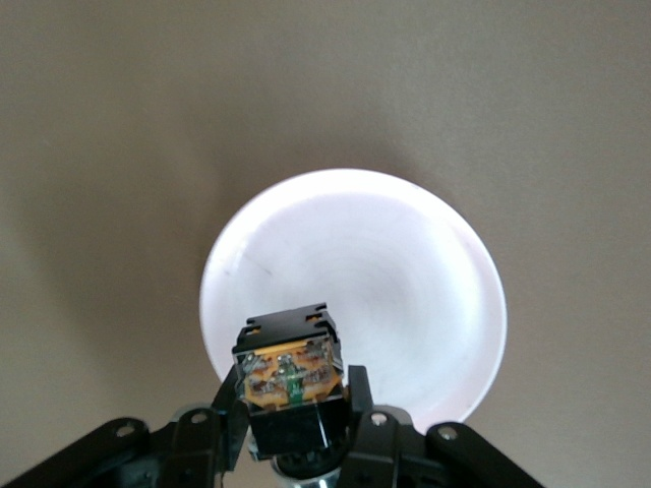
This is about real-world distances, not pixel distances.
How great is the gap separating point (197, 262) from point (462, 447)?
210 mm

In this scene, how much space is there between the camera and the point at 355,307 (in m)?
0.251

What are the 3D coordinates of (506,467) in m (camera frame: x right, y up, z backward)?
(0.044, -0.054, -0.096)

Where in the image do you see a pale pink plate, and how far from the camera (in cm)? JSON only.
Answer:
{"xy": [407, 285], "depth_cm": 24.3}

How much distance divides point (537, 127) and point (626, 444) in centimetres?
20.6

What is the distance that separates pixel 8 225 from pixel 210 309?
6.69 inches

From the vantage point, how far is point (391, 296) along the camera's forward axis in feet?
0.807

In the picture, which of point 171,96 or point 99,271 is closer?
point 171,96

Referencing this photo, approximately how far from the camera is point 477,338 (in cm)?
23.5

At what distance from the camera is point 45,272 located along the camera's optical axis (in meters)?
0.288

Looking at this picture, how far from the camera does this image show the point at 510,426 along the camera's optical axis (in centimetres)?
25.5

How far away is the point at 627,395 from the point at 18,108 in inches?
17.19

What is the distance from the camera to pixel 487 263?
0.220 m

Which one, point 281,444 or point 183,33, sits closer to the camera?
point 281,444

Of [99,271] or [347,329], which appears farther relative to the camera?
[99,271]

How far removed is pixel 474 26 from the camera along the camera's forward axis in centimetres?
21.3

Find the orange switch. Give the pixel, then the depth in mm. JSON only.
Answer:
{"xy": [289, 367], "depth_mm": 132}

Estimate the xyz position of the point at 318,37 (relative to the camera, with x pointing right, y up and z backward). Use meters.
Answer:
(-0.005, 0.121, -0.227)

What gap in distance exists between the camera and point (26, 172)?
274 mm
